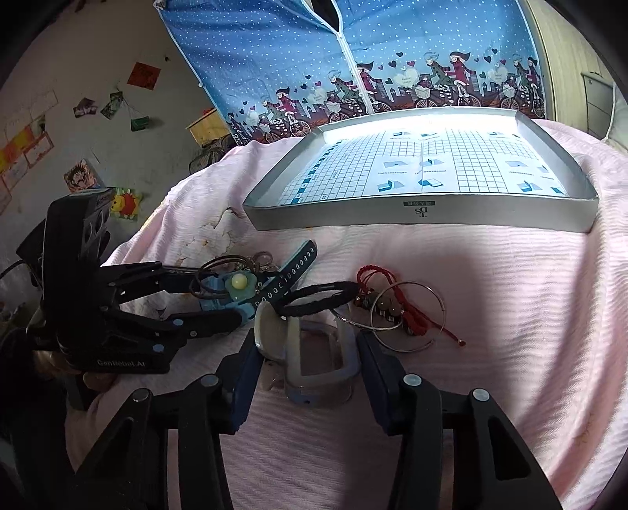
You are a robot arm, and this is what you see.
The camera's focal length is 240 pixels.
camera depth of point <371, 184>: 236 millimeters
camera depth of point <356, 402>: 106 millimeters
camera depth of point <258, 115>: 962 millimeters
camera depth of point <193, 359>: 160 millimeters
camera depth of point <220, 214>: 320 millimeters
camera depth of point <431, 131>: 275 millimeters
